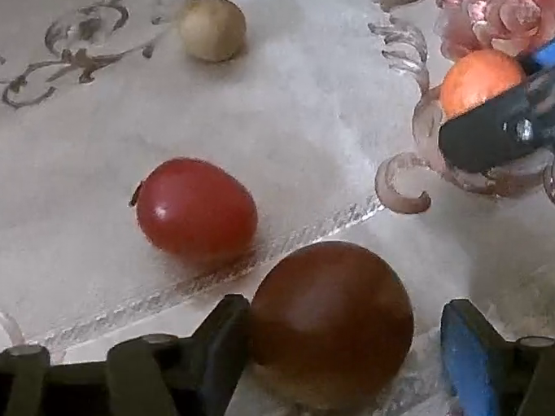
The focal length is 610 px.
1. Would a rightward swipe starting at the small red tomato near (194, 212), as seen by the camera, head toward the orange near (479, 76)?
Yes
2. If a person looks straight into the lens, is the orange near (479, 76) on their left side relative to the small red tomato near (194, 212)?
Yes
